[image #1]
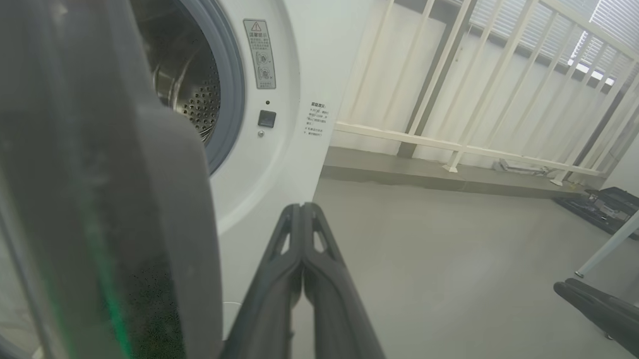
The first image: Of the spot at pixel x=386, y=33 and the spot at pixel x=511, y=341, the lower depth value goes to the spot at pixel x=511, y=341.
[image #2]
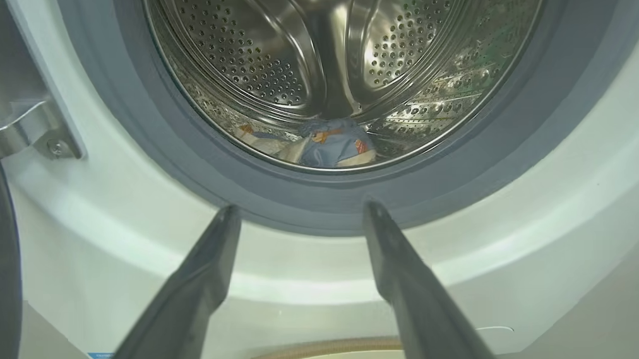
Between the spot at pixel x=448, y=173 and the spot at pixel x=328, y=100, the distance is 0.32 m.
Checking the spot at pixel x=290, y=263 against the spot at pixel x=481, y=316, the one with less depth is the spot at pixel x=290, y=263.
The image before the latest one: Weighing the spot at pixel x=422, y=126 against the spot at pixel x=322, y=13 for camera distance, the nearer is the spot at pixel x=322, y=13.
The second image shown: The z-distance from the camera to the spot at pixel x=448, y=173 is 0.26 m.
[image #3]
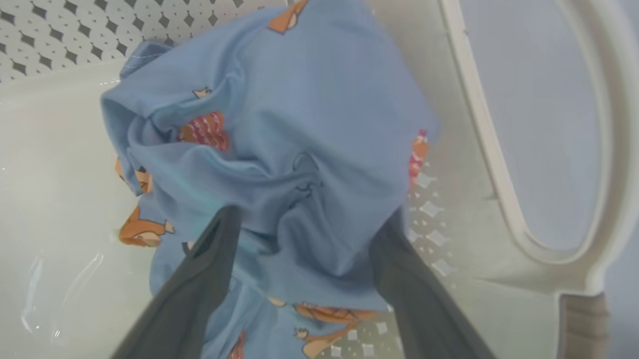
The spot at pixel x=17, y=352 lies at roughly 0.16 m from the camera.
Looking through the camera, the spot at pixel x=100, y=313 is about 0.17 m away.
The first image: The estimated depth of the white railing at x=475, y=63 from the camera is 1.49 m.
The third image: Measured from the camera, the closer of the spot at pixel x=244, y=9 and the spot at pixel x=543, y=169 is the spot at pixel x=244, y=9.
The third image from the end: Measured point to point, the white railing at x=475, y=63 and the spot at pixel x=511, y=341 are 1.21 m apart.
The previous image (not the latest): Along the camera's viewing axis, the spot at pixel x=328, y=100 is 0.53 m out.
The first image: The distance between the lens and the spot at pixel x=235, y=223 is 0.45 m.
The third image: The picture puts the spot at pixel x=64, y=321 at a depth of 0.17 m.
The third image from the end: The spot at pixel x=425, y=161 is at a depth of 1.73 m.
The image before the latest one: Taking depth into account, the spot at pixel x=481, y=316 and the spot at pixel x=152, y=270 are 0.35 m apart.
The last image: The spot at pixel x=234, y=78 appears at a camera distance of 0.11 m.
